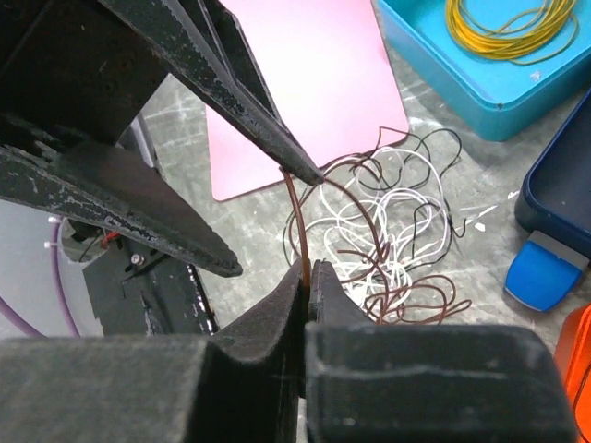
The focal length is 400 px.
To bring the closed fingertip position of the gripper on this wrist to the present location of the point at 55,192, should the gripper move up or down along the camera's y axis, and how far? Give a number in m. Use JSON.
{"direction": "up", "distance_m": 0.026}

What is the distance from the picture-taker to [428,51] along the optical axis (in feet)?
1.103

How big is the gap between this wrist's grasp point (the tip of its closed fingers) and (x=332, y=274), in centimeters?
2.8

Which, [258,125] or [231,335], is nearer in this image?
[231,335]

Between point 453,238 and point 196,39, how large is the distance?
0.931ft

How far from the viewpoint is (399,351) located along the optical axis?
1.25 inches

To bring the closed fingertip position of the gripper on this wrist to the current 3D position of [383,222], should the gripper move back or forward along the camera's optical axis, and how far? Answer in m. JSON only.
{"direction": "forward", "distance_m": 0.208}

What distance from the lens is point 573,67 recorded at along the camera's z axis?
288 millimetres

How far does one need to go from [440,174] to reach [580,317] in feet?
0.531

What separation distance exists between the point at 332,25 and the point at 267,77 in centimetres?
9.4

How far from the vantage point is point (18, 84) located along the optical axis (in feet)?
0.421

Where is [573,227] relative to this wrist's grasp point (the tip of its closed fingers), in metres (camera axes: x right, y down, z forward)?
(0.178, -0.014, 0.101)

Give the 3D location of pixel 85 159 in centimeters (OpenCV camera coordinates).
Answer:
(-6.6, -2.0, 13.1)

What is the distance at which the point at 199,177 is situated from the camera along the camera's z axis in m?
0.459

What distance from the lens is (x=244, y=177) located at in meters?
0.434

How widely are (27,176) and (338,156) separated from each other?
0.310m

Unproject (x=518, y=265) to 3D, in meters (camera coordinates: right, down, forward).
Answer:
(0.169, 0.033, 0.289)

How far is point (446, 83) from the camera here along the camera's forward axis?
1.121 feet

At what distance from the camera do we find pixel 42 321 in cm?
47.9

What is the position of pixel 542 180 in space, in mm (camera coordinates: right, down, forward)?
(203, -34, 310)

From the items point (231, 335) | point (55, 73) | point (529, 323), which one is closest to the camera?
point (231, 335)

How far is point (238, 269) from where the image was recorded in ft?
0.465

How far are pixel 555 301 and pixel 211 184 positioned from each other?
0.344 metres

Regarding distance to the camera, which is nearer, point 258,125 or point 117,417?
point 117,417

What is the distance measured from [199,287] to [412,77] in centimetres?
30.3

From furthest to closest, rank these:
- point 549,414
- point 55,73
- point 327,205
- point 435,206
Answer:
1. point 327,205
2. point 435,206
3. point 55,73
4. point 549,414
